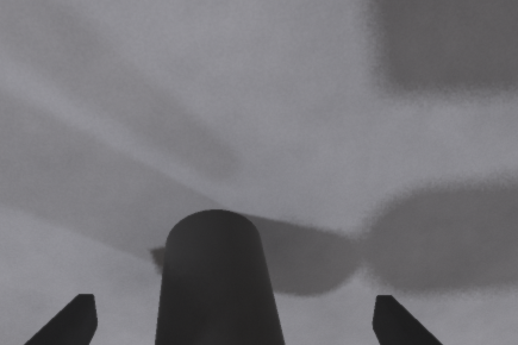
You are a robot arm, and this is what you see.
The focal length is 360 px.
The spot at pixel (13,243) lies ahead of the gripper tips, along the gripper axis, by 0.8 in.
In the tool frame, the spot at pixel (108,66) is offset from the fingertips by 1.5 in to the left, 3.1 in up and 0.4 in forward.
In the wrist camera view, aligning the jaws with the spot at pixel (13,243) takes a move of 3.4 in to the left and 0.6 in up.
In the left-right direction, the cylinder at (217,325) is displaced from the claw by 0.2 in to the left.
